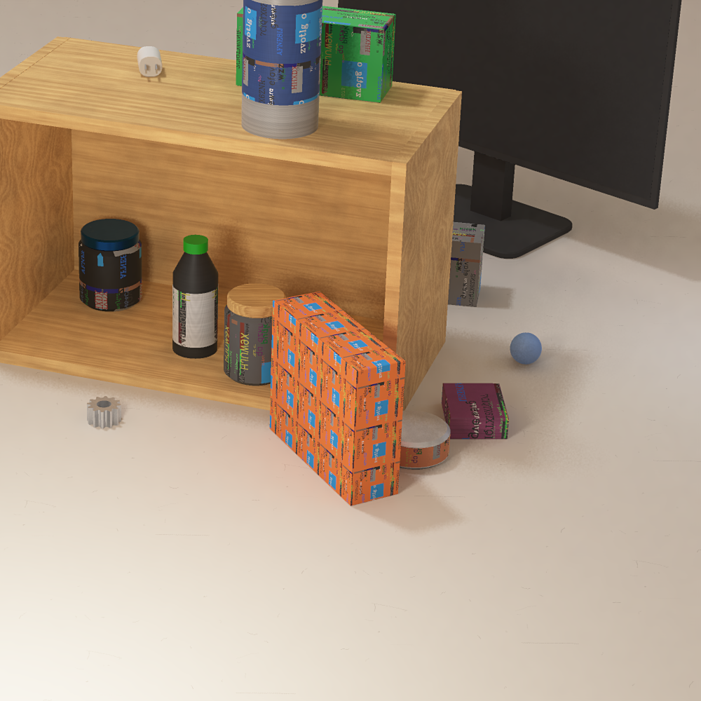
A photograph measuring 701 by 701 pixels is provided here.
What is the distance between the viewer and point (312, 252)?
2666 millimetres

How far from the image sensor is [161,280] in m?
2.748

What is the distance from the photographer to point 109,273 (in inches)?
103.85

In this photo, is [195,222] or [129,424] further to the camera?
[195,222]

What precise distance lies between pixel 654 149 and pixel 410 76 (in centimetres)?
41.3

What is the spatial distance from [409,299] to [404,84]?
0.934 feet

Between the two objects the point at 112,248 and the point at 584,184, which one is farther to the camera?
the point at 584,184

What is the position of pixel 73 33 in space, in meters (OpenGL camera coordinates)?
(-0.493, 0.564, -3.717)

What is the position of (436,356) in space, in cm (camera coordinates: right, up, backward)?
(10.8, -0.7, -262.6)

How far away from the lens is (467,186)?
311.3cm

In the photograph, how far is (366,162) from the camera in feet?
7.576

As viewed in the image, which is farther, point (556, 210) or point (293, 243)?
point (556, 210)

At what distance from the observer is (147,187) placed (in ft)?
8.843

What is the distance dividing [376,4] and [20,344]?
2.588ft

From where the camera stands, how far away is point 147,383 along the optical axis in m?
2.516

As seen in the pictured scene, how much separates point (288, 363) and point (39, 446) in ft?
0.986

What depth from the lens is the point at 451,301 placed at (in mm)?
2763
